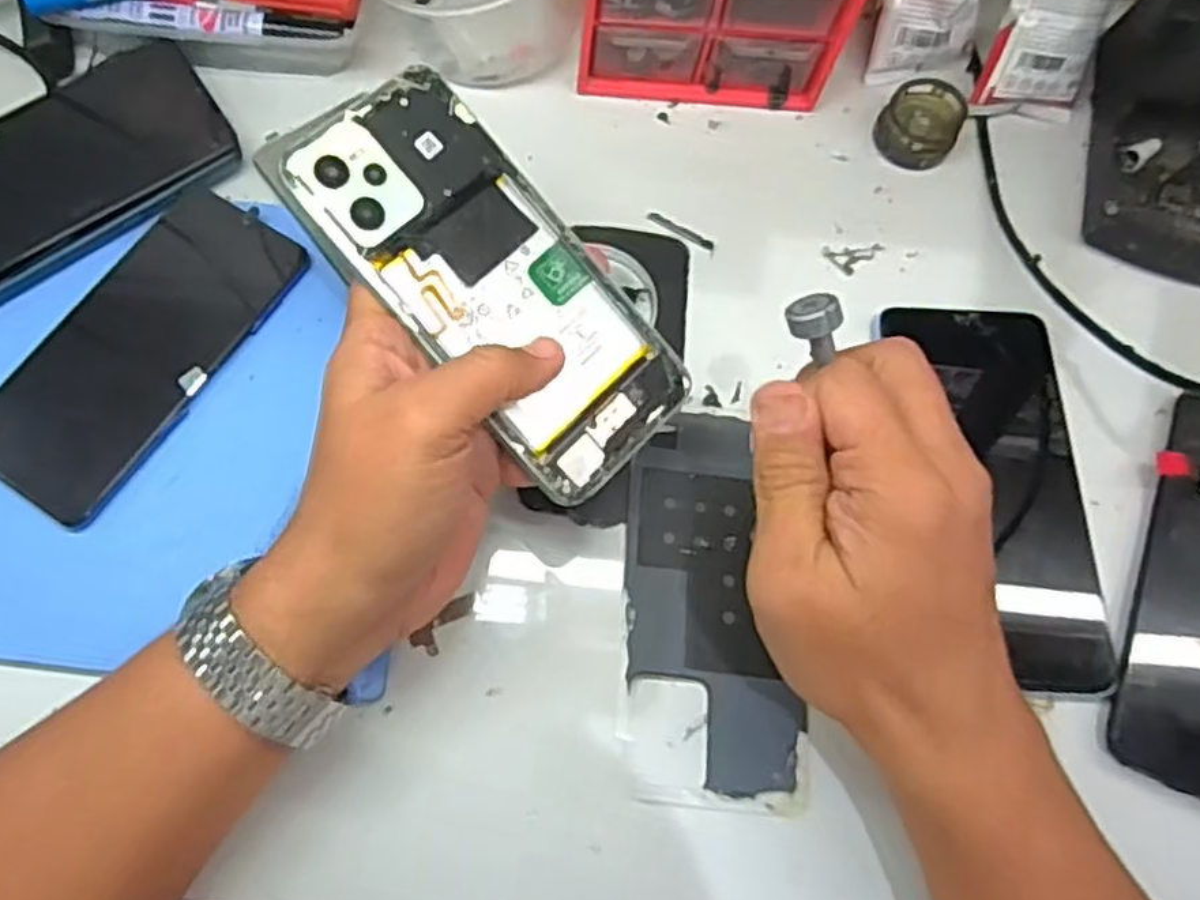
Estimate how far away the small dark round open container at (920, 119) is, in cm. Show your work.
Edges: (874, 124), (965, 124)
Actual size parallel to the image plane ~ 4.6 cm
Apparent size = 965 - 874 = 91 px
Focal length ~ 880 px
Distance from the camera = focal length * actual size / apparent size = 880 * 4.6 / 91 = 44.5 cm
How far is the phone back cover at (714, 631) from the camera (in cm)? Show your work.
Edges: (683, 413), (763, 800)
Actual size parallel to the image plane ~ 16.2 cm
Apparent size = sqrt((763 - 683)**2 + (800 - 413)**2) = 395 px
Distance from the camera = focal length * actual size / apparent size = 880 * 16.2 / 395 = 36.1 cm
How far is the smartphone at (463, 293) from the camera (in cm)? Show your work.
Edges: (328, 112), (630, 465)
Actual size parallel to the image plane ~ 17.1 cm
Apparent size = sqrt((630 - 328)**2 + (465 - 112)**2) = 465 px
Distance from the camera = focal length * actual size / apparent size = 880 * 17.1 / 465 = 32.4 cm
